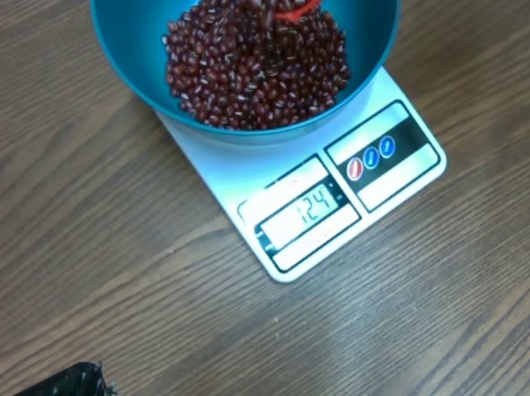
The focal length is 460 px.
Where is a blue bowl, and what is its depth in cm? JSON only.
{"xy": [139, 2], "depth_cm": 27.7}
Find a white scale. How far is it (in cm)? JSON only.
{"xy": [305, 190], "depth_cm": 31.5}
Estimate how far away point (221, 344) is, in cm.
31.2
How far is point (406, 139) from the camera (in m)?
0.33
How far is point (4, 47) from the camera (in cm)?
33.8
